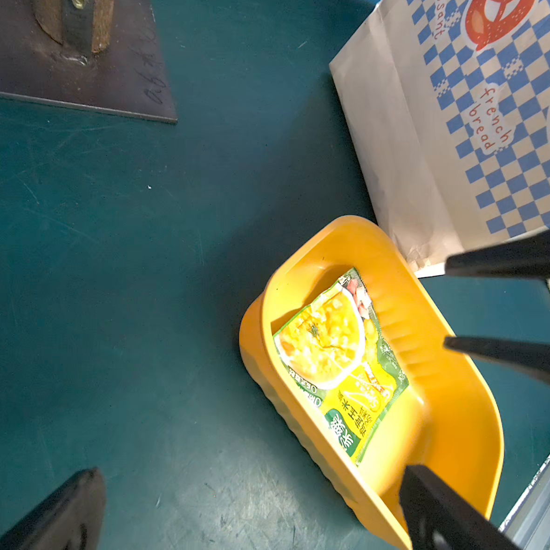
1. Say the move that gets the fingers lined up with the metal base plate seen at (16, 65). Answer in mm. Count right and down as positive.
[-166, -118]
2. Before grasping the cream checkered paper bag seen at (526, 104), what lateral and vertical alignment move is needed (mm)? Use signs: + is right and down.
[+221, -97]
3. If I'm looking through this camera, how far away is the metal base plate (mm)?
217
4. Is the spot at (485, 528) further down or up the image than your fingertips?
down
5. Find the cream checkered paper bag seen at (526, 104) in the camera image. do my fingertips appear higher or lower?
lower
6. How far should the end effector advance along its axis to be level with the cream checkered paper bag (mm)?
228
